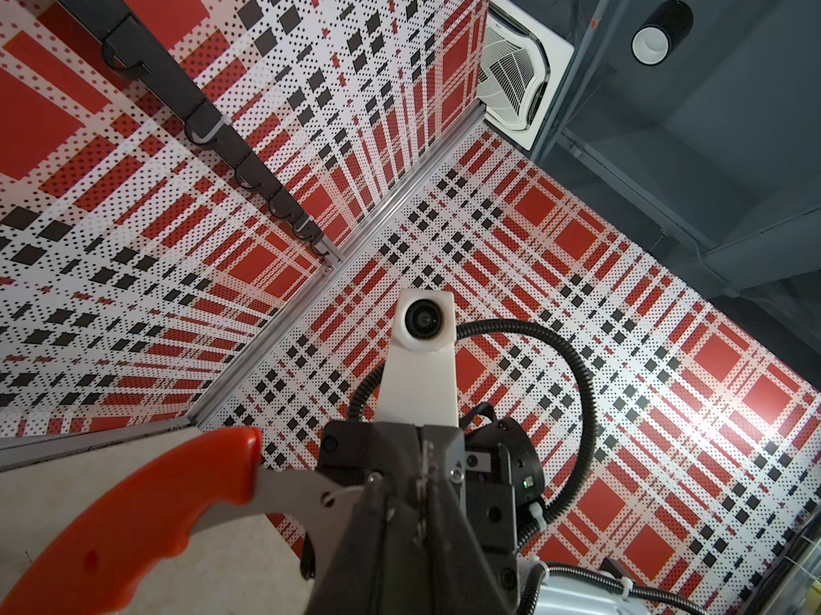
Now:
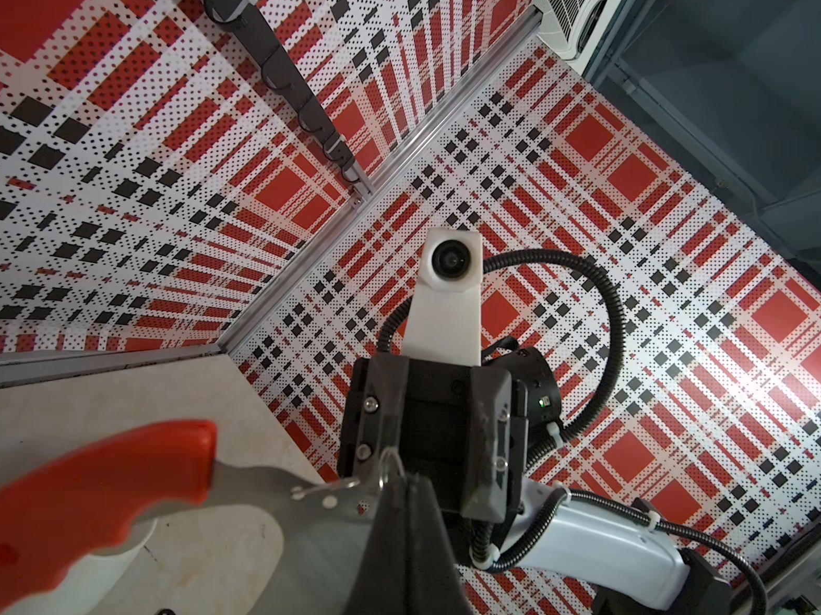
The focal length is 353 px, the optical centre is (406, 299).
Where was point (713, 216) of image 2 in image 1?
[648, 270]
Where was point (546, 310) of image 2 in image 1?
[510, 363]
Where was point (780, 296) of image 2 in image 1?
[715, 339]
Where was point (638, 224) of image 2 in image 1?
[585, 280]
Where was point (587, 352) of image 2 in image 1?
[552, 402]
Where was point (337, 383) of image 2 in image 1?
[311, 449]
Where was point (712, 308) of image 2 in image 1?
[659, 353]
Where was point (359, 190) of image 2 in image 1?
[330, 259]
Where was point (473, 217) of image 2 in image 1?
[437, 279]
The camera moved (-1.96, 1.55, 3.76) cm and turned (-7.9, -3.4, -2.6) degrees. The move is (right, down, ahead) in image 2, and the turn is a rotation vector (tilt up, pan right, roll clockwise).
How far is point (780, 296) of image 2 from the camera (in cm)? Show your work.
In image 1: (715, 339)
Lens distortion: small
With the camera's turn undone = (715, 339) rotated by (7.9, 3.4, 2.6) degrees = (750, 306)
Parallax in x = 750 − 780 = -30 px
Pixels from centre = 750 − 406 = 344 px
Depth = (focal length × move right − pixels from centre × move ahead) ÷ parallax = (353 × (-1.96) − 344 × 3.76) ÷ (-30) = (-691.88 − 1293.44) ÷ (-30) = -1985.32 ÷ (-30) = 66.2 cm
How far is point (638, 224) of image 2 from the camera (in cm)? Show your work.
In image 1: (585, 280)
Lens distortion: small
With the camera's turn undone = (585, 280) rotated by (7.9, 3.4, 2.6) degrees = (617, 238)
Parallax in x = 617 − 638 = -21 px
Pixels from centre = 617 − 406 = 211 px
Depth = (focal length × move right − pixels from centre × move ahead) ÷ parallax = (353 × (-1.96) − 211 × 3.76) ÷ (-21) = (-691.88 − 793.36) ÷ (-21) = -1485.24 ÷ (-21) = 70.7 cm
